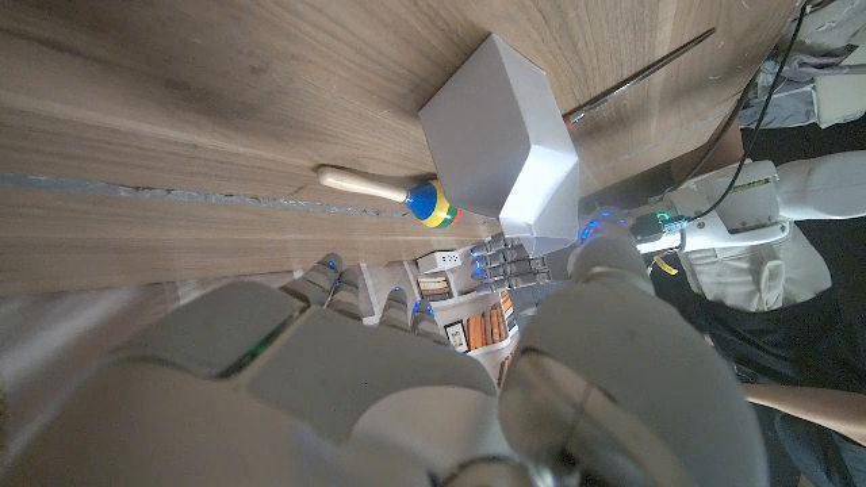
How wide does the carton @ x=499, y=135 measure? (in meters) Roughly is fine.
0.09 meters
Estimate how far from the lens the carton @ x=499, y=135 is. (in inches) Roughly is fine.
7 inches
